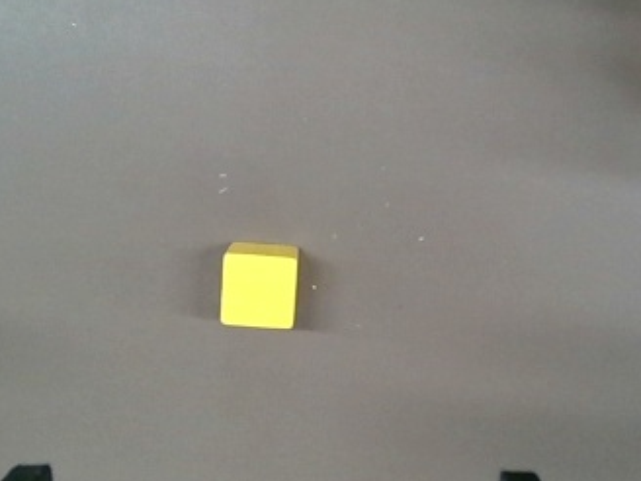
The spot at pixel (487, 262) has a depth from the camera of 553 millimeters.
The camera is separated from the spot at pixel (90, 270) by 561 millimeters.
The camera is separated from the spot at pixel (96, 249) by 559 millimeters.
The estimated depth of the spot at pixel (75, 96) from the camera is 541 millimeters.
